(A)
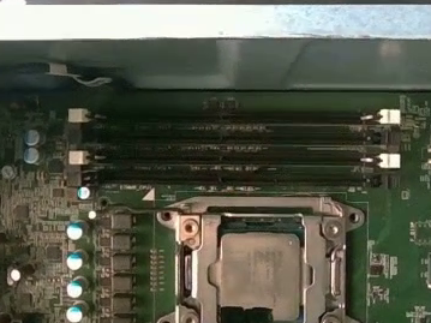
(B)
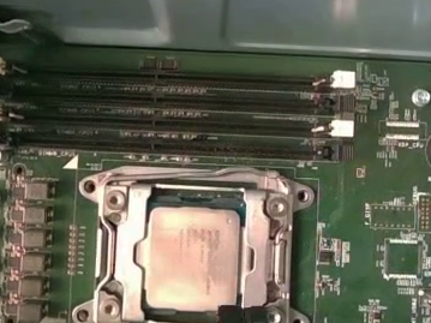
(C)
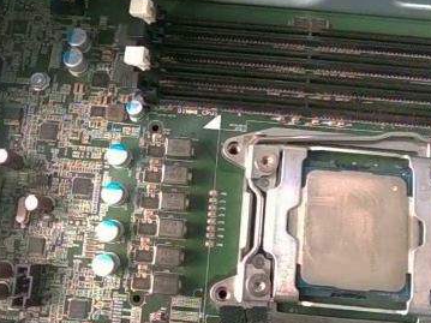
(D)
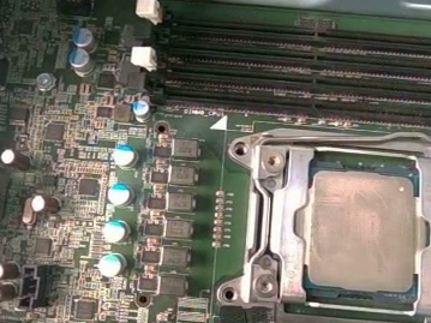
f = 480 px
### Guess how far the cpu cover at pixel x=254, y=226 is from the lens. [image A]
23.7 centimetres

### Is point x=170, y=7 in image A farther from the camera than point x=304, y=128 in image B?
no

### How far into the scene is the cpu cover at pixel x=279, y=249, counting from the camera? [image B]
20.4 centimetres

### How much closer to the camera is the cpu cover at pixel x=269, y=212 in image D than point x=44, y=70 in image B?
2.9 centimetres

